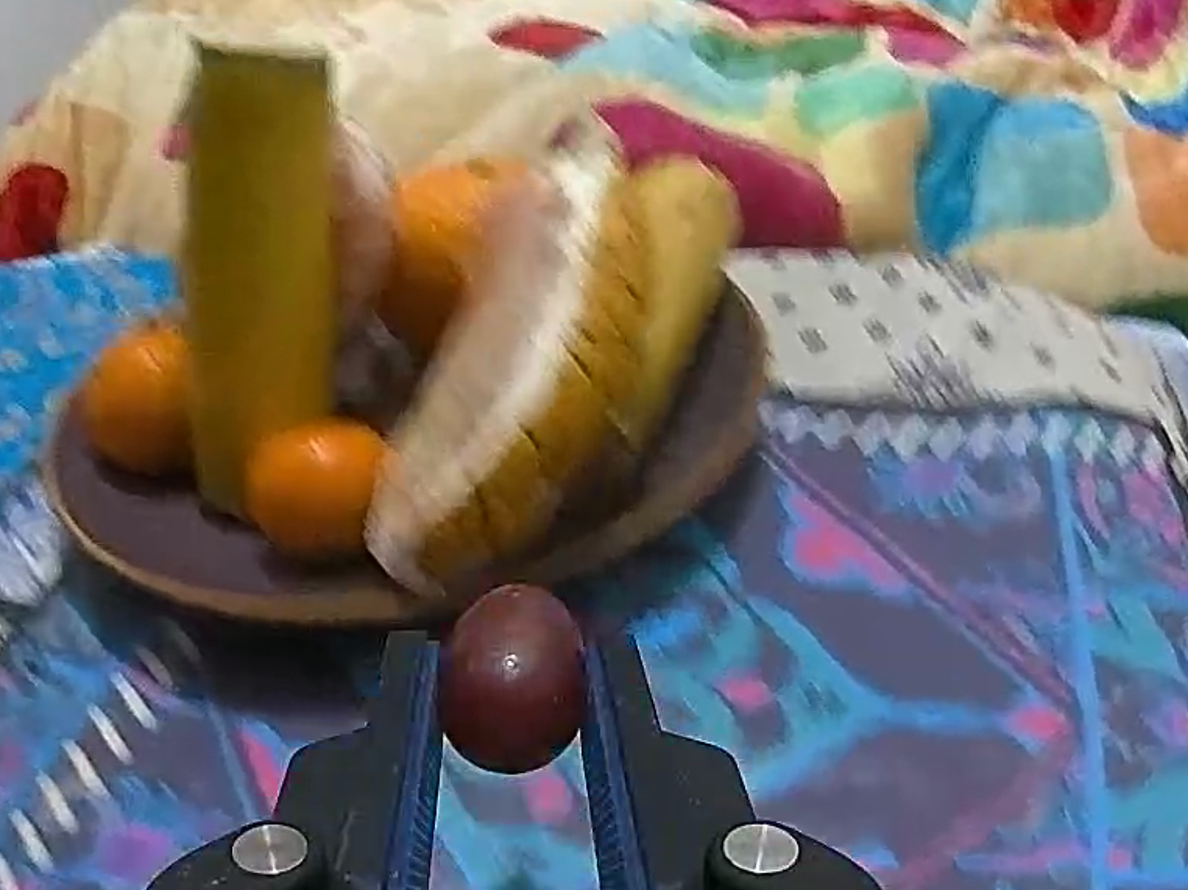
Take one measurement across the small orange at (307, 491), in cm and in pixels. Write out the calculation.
True size ≈ 3.0 cm
Edge pixels: (292, 556), (325, 421)
Size in pixels = √((325 - 292)² + (556 - 421)²) = 139 px
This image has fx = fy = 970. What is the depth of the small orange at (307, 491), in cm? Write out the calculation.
Depth = focal length × true size / size in pixels = 970 × 3.0 / 139 = 20.9 cm
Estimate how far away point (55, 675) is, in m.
0.203
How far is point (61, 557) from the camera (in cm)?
23.9
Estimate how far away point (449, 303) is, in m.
0.253
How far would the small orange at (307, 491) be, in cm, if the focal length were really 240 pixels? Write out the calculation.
Depth = focal length × true size / size in pixels = 240 × 3.0 / 139 = 5.2 cm
